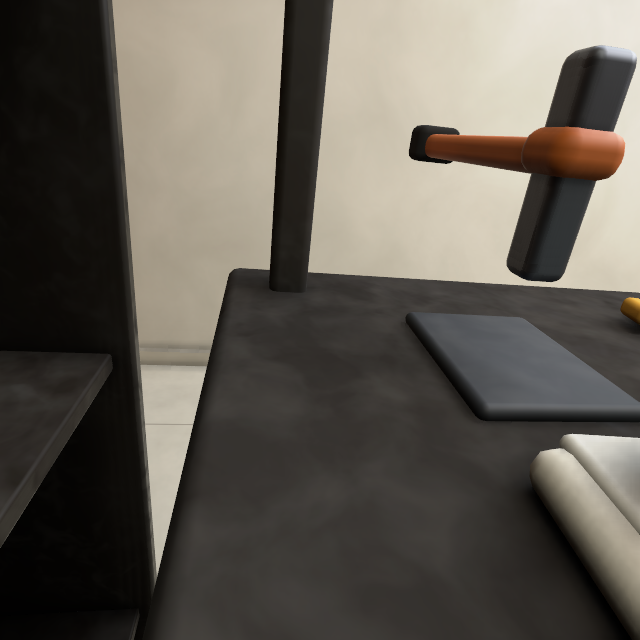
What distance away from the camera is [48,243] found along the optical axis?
1.140 ft

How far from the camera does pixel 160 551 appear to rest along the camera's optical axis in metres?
0.95

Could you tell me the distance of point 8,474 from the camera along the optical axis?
253mm

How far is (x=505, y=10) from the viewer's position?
1.34m

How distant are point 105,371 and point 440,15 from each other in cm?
149.8

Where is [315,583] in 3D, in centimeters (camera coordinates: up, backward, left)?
(-8.8, -14.0, 0.2)

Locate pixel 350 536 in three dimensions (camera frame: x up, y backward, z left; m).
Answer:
(-0.081, -0.158, -0.011)

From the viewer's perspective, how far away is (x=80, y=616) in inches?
20.62

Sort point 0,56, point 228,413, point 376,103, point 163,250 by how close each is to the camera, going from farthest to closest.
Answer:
point 163,250 → point 376,103 → point 0,56 → point 228,413

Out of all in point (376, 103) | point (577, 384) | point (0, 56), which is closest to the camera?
point (577, 384)

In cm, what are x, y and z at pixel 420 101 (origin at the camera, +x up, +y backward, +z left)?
(73.8, -142.4, -33.9)

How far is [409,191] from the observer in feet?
5.06

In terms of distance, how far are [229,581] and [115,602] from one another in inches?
20.88

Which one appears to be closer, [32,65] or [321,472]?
[321,472]

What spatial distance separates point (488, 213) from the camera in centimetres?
161.4

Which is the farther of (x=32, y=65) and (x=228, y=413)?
(x=32, y=65)

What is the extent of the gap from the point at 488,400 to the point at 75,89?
353mm

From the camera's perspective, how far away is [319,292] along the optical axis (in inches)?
15.81

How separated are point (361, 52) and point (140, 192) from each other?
857mm

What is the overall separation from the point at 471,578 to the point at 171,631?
0.327 feet

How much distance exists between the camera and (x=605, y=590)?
0.455ft

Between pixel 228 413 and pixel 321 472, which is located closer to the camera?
pixel 321 472

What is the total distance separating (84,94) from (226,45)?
1.20 metres
